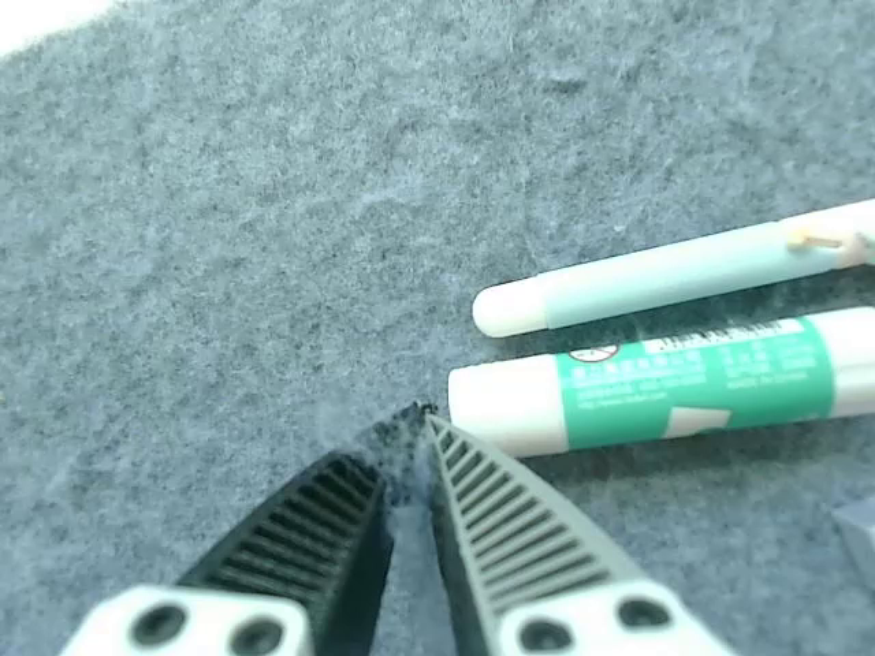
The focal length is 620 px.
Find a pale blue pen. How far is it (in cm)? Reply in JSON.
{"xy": [807, 245], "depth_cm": 11.9}
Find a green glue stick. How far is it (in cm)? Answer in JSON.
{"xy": [807, 368], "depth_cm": 10.9}
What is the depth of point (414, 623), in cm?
13.2
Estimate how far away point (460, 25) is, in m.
0.149
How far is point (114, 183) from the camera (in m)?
0.162
